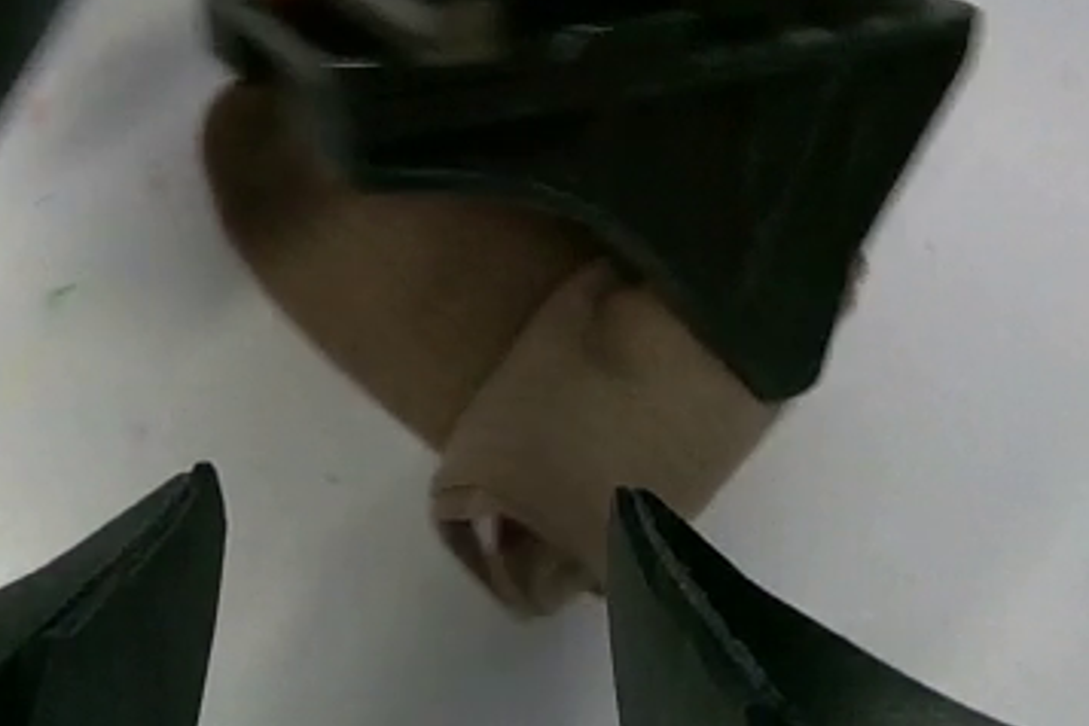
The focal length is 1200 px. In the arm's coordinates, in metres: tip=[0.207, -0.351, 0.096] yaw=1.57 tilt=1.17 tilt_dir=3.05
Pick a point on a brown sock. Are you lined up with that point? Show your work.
Brown sock: pixel (477, 315)
Going straight down, the gripper lands at: (343, 578)
Offset right in the image ≈ 0.023 m
Offset up in the image ≈ 0.051 m
Image right, in the arm's axes = (cos(yaw), sin(yaw)) = (cos(1.57), sin(1.57)) = (0.001, 1.000)
Image up, in the arm's axes = (-sin(yaw), cos(yaw)) = (-1.000, 0.001)
Move = offset right × image right + offset up × image up = 0.023 × (0.001, 1.000) + 0.051 × (-1.000, 0.001) = (-0.051, 0.023) m
Goal = tip + move = (0.207, -0.351) + (-0.051, 0.023) = (0.156, -0.328) m
Length of the move = √((-0.051)² + 0.023²) = 0.056 m
Lined up (within 0.02 m)? 0.056 ≥ 0.02, so no
